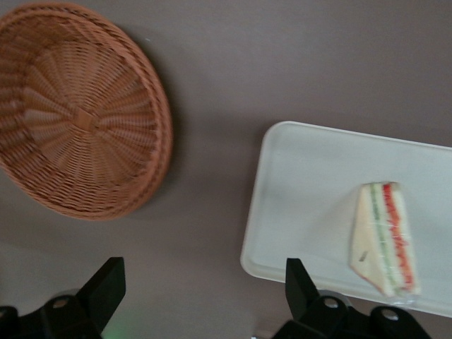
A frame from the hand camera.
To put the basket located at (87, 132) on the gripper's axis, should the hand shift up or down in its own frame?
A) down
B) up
B) up
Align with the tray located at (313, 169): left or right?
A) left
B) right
B) right
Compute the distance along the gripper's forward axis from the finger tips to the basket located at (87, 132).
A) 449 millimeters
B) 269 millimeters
B) 269 millimeters
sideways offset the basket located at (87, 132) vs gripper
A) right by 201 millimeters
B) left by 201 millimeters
B) left by 201 millimeters
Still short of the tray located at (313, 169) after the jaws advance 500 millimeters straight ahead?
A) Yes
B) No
B) No
